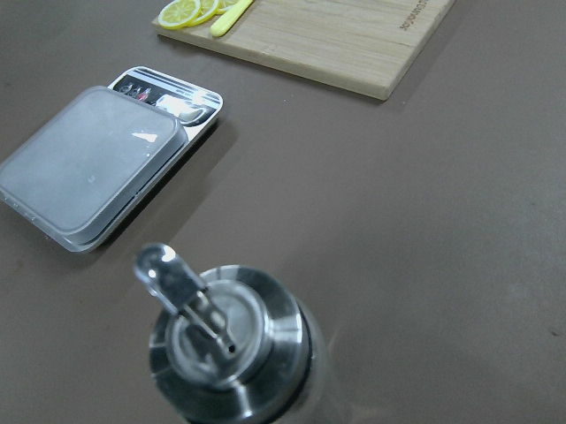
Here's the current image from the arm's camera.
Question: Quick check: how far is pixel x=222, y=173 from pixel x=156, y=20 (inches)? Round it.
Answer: 11

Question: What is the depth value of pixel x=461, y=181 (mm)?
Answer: 333

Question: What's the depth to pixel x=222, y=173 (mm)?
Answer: 386

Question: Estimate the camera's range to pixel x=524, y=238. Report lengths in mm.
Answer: 298

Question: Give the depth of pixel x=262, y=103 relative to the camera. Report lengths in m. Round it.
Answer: 0.43

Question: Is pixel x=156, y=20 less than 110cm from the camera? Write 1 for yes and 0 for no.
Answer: 1

